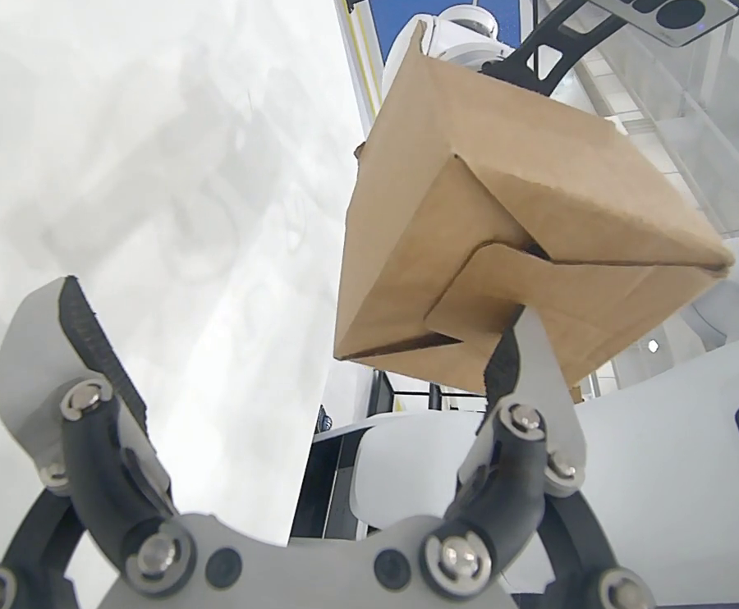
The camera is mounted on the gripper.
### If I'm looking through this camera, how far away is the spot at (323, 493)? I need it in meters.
0.758 meters

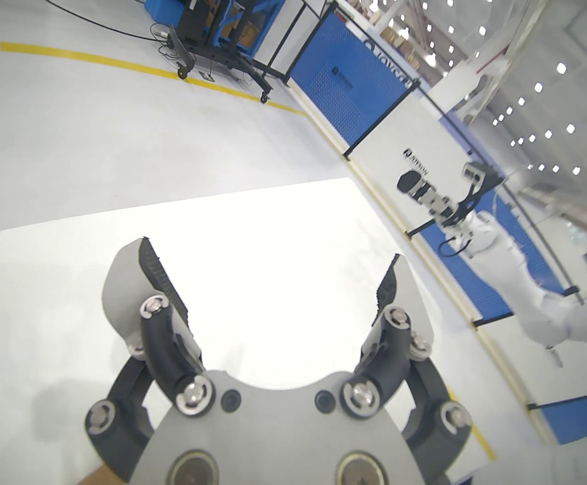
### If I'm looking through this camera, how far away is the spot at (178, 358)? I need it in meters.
0.066 meters

